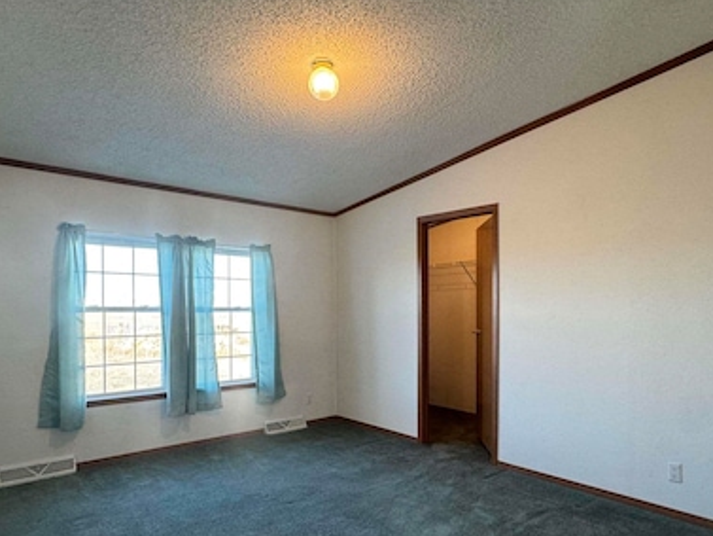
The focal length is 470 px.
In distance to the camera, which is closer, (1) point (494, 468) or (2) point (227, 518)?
(2) point (227, 518)

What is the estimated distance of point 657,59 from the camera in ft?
9.13

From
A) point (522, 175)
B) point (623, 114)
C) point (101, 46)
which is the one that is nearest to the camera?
point (101, 46)

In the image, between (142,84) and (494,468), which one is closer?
(142,84)

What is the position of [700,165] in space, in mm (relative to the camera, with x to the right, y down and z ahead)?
(2022, -584, 2652)

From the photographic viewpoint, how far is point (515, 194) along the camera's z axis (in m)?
3.64

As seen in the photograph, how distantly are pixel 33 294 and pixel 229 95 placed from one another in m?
2.19

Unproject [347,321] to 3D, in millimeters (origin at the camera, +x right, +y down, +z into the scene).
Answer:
(-84, 633, 5267)

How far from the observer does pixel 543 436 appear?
3.28 m

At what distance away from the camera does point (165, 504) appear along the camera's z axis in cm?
302

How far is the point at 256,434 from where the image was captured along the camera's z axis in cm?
465

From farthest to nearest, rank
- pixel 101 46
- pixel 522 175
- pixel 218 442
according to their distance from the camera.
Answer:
pixel 218 442 > pixel 522 175 > pixel 101 46

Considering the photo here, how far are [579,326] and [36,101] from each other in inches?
145

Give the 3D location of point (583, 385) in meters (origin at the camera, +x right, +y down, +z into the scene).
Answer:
(1.59, 0.83, 3.08)

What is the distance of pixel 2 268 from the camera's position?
363 cm

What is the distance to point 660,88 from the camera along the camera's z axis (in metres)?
2.86

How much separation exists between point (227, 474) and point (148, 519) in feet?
2.63

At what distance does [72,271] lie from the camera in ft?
12.5

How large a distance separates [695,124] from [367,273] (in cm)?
311

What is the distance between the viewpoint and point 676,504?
8.36 ft

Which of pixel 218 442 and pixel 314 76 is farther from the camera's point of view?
pixel 218 442

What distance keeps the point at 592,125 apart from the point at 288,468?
133 inches

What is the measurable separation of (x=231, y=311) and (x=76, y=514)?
87.1 inches
